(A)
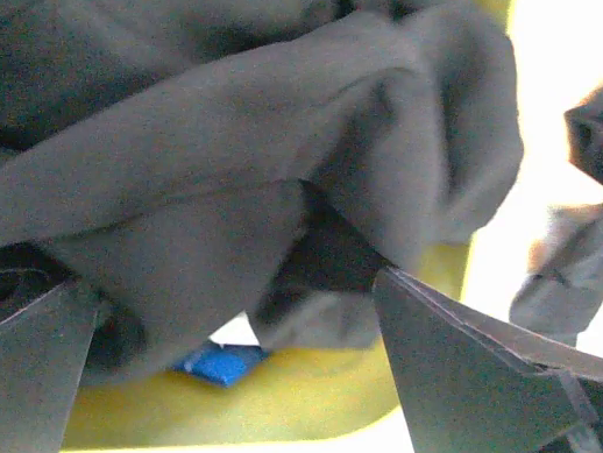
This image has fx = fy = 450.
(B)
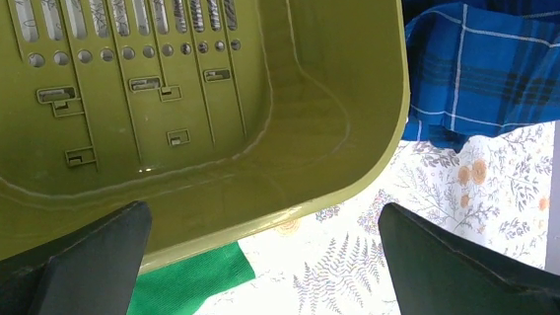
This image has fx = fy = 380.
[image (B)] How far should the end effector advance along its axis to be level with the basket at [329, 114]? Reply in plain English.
About 5.5 inches, forward only.
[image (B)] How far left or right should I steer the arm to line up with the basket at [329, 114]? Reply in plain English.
About 1.9 inches right.
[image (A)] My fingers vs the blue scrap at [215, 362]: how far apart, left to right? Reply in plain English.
Best guess: 0.4 inches left.
